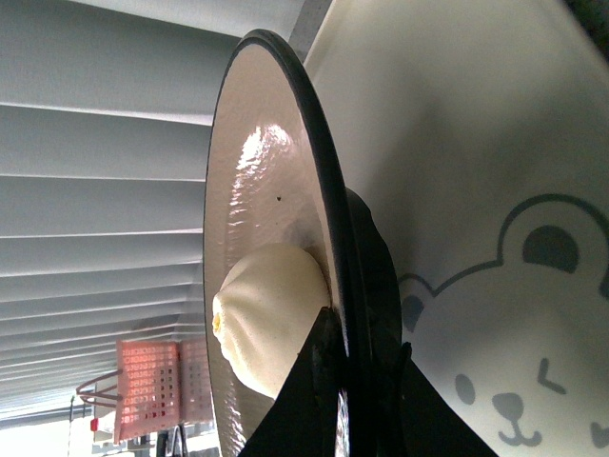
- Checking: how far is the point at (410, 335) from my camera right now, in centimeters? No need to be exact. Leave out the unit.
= 16
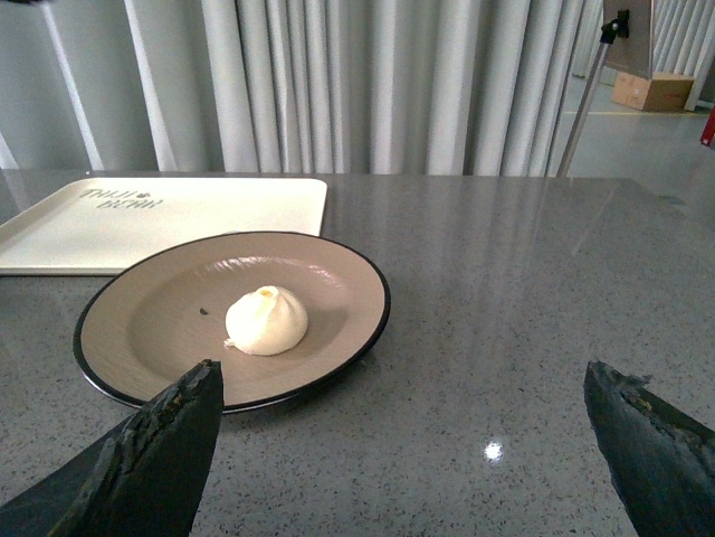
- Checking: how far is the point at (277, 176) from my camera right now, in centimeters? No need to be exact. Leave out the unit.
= 72
